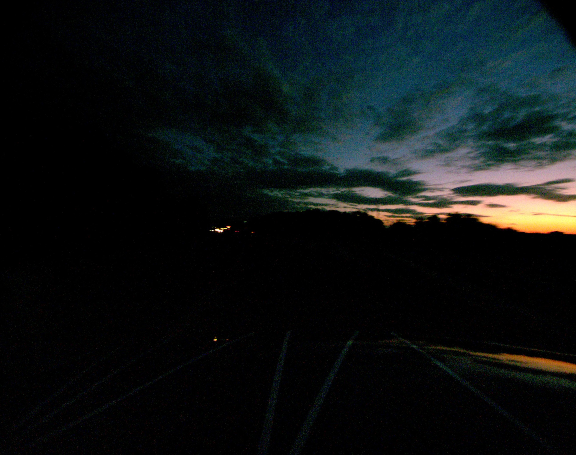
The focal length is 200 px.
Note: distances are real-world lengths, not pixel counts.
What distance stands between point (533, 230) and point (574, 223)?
9138mm

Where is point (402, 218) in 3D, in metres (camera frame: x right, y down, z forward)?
(39.17, -3.71, 69.82)

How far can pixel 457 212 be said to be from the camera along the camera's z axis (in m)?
59.1

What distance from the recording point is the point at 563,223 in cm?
7109

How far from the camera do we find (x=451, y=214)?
6073 cm

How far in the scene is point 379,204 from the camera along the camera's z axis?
56.5 metres

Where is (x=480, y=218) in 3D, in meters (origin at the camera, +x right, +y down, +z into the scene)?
(60.65, -3.70, 64.19)

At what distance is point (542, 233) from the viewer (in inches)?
2885

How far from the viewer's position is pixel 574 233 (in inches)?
2721

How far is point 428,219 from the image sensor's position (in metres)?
62.0

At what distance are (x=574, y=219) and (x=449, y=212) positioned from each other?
49761 millimetres

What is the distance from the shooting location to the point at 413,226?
64852mm

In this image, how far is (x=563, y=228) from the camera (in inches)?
2779

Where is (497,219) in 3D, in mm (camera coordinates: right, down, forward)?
(66574, -3324, 64797)
